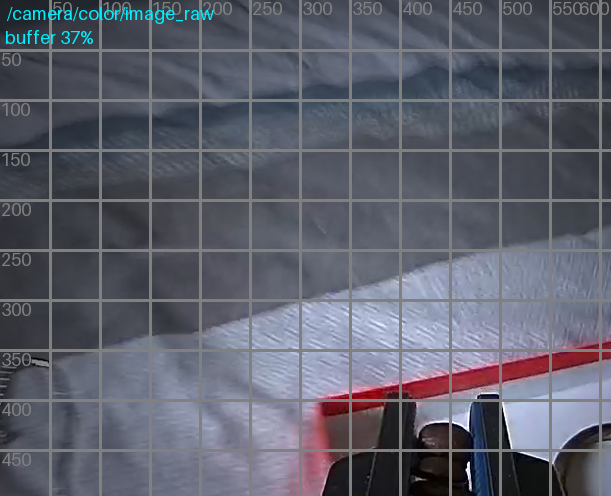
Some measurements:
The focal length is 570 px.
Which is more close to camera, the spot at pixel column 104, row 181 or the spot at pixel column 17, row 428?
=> spot at pixel column 17, row 428
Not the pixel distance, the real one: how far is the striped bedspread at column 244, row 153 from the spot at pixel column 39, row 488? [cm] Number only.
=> 29.0
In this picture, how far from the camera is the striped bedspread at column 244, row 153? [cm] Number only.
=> 44.8
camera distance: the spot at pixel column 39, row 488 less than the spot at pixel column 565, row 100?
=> yes
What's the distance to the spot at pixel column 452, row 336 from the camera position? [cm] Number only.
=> 30.8
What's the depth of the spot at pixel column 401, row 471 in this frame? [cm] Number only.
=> 9.2
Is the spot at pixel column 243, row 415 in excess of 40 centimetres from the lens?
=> no
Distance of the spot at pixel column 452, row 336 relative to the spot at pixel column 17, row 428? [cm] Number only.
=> 25.3
